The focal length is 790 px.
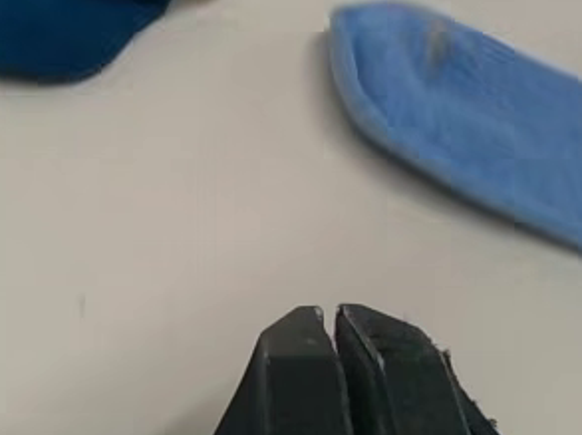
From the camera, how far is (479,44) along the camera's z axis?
0.754ft

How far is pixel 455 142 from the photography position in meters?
0.20

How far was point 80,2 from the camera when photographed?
0.19 metres

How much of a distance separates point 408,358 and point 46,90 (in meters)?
0.12

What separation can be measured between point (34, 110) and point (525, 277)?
11.5 centimetres

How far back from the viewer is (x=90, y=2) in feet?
0.62

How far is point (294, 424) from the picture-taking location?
6.6 centimetres

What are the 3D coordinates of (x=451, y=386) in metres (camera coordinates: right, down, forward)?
(0.015, 0.016, 0.074)

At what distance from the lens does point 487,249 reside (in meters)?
0.18

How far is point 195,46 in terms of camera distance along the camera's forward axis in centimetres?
20.2

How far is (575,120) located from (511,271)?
66 millimetres

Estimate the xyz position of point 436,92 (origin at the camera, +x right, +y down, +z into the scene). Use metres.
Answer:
(0.037, -0.032, 0.210)

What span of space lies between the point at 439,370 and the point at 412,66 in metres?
0.15

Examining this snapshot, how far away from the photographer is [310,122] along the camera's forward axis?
0.20m

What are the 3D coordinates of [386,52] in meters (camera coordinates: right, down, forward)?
(0.024, -0.042, 0.208)

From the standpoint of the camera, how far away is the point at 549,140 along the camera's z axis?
0.707ft
